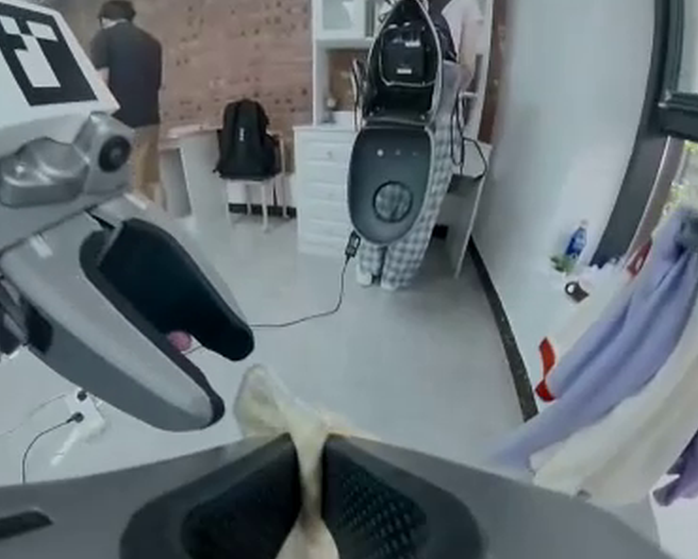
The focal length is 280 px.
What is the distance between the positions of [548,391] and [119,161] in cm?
39.6

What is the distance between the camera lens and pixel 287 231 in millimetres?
2086

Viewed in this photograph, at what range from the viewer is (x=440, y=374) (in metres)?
1.051

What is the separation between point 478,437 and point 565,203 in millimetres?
880

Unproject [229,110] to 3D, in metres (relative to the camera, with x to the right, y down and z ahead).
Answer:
(-0.773, -1.150, 1.666)

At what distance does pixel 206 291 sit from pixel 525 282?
1.279m

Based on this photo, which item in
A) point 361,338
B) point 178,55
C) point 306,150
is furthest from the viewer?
point 178,55

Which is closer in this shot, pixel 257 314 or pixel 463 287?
pixel 257 314

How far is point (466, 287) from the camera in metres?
1.592

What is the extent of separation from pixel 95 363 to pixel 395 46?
1.188m

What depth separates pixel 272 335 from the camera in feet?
3.822

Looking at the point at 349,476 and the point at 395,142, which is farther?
the point at 395,142

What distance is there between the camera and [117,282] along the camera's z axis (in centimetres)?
12.9

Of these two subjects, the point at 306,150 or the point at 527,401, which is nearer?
the point at 527,401

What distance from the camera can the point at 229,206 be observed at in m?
2.358

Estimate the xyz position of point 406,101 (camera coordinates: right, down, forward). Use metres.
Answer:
(0.221, -0.652, 0.961)

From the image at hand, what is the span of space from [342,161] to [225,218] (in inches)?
52.02

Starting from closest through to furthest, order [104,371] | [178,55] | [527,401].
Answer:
[104,371], [527,401], [178,55]

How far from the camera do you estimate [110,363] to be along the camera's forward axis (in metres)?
0.073

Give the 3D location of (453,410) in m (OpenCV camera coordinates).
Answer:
(0.373, 0.450, 0.916)

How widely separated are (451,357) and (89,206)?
1221 millimetres

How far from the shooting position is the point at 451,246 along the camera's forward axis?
1883 mm

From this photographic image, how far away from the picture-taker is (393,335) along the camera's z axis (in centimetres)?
122.1
